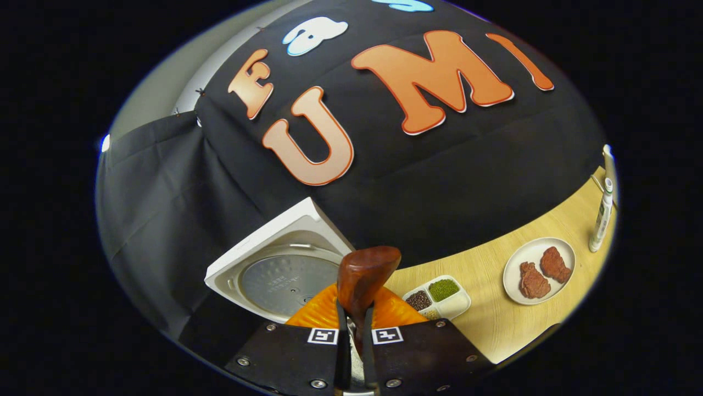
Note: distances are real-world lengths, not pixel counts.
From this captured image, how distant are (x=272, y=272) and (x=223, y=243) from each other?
0.773 metres

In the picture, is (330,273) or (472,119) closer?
(330,273)

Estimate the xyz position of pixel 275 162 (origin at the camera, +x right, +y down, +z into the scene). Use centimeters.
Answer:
(-27.8, -15.6, 56.6)

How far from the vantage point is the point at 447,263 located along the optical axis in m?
0.449

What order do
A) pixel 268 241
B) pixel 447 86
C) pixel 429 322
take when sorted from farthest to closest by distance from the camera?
pixel 447 86 > pixel 268 241 > pixel 429 322

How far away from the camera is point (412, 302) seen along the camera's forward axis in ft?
1.229

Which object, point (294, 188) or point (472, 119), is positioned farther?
point (294, 188)

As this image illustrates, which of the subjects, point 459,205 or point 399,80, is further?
point 459,205

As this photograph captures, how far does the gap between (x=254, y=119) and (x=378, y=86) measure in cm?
44.2

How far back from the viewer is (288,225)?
16.3cm

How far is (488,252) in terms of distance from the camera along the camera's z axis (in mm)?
368

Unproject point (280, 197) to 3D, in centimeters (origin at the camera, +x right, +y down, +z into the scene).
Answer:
(-28.6, -1.9, 64.3)

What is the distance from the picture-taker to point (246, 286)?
0.192 metres

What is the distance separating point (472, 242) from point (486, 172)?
0.295 metres

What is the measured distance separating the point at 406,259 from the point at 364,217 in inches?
11.00

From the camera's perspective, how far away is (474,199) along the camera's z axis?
425 millimetres

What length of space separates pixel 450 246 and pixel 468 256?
0.137 meters

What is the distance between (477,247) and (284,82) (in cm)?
82.4

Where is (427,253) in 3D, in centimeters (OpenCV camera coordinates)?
(28.6, 23.0, 60.9)

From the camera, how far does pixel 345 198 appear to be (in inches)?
22.84

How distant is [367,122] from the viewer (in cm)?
41.4

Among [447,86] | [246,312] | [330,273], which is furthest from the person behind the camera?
[246,312]

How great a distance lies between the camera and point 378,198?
546 mm
